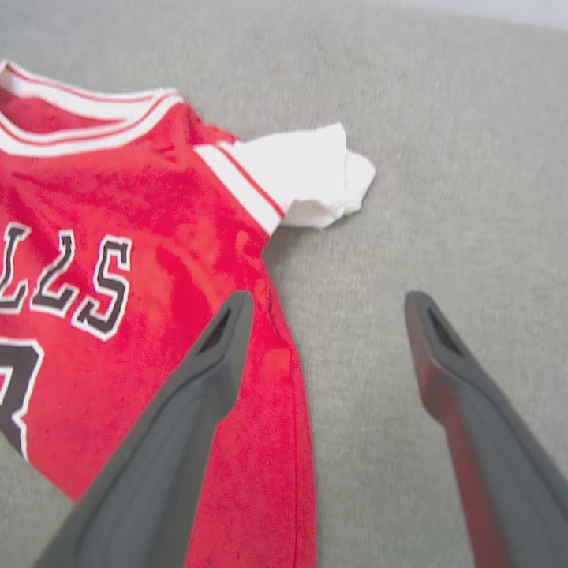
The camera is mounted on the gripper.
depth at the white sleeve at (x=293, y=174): 22 cm
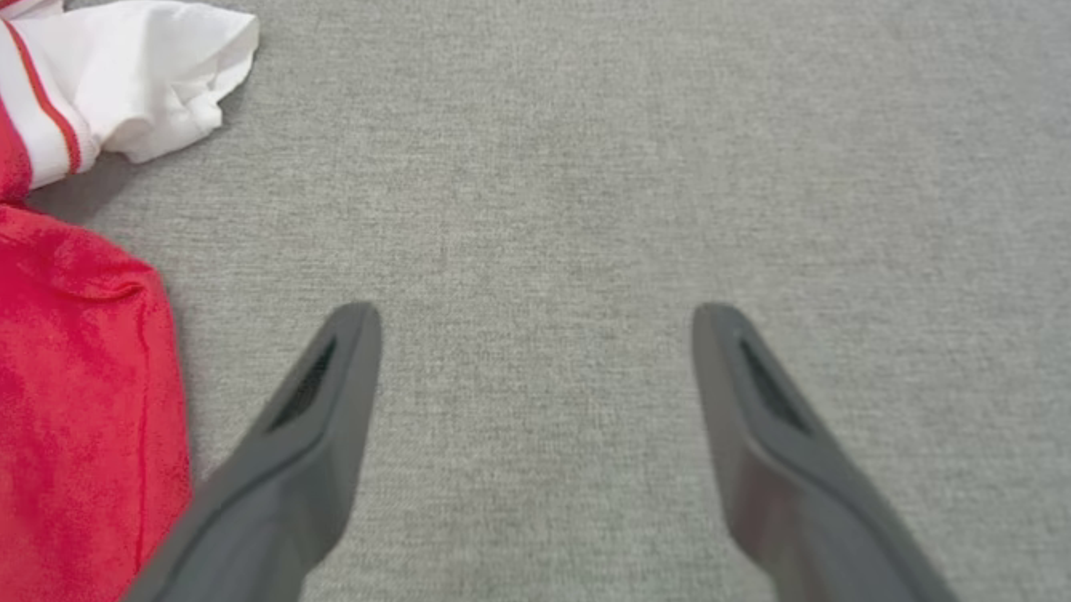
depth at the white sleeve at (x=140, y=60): 24 cm
